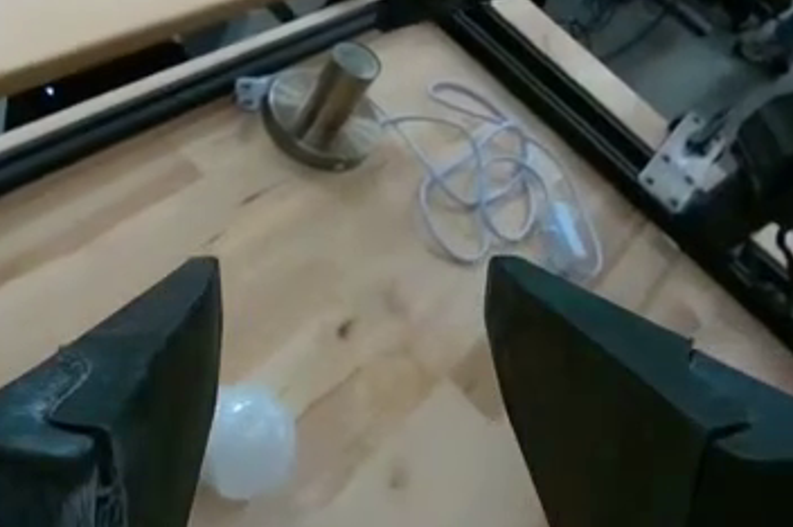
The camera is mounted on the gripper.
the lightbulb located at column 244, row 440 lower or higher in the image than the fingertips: Lower.
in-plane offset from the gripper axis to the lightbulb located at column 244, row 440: 39 mm left; 210 mm down.
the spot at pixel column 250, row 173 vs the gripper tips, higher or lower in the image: Higher.
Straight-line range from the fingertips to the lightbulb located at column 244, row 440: 302 mm.
